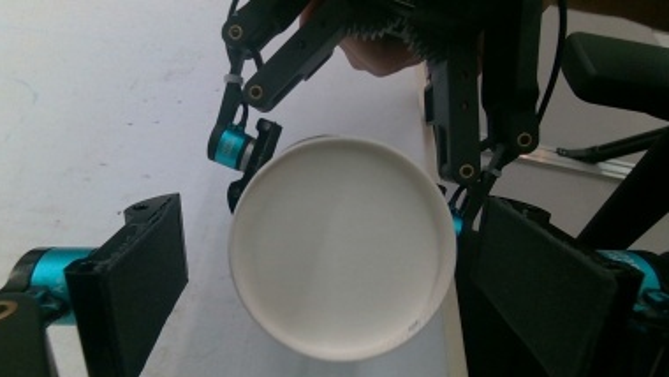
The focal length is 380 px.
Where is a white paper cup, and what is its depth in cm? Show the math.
Location: (344, 242)
Opposite edges: (262, 168), (420, 326)
Apparent size = √((420 - 262)² + (326 - 168)²) = 223 px
Physical size ≈ 5.5 cm
Distance from the camera = focal length × physical size / apparent size = 380 × 5.5 / 223 = 9.4 cm
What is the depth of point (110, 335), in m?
0.069
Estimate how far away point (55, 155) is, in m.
0.262
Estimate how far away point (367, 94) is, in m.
0.330
